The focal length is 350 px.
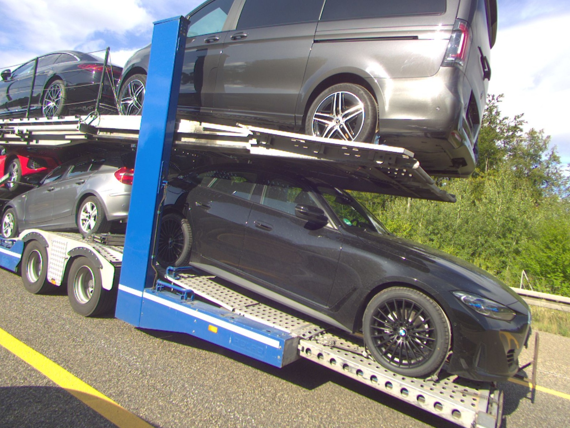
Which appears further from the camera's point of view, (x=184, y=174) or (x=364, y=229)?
(x=184, y=174)

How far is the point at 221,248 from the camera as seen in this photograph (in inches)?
146

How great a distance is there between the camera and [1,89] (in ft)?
21.6

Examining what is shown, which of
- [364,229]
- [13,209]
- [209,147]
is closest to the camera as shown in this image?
[364,229]

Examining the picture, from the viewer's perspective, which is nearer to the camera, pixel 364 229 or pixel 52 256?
pixel 364 229

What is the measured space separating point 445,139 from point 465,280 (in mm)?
1068

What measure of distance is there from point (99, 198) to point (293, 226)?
3.63m

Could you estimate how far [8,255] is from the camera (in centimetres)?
585

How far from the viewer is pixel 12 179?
21.1ft

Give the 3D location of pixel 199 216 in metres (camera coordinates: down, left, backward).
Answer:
(0.03, 1.07, -4.50)

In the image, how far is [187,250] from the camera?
12.9 ft

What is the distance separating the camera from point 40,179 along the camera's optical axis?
6.76 metres

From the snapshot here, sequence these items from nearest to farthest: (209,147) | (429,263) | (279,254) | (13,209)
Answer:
1. (429,263)
2. (279,254)
3. (209,147)
4. (13,209)

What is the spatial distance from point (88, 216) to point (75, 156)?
7.01 ft

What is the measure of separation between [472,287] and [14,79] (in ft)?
28.8

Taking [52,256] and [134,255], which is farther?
[52,256]

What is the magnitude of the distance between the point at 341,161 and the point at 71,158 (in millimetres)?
5911

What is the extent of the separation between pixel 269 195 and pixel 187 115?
3.89 feet

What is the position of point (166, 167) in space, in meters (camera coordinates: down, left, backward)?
(-0.48, 1.27, -3.88)

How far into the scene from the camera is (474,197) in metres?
4.28

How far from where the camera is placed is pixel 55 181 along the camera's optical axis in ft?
20.8

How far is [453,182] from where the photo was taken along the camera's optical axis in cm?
299

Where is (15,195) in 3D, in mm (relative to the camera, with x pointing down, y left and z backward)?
(-355, 5482, -7499)
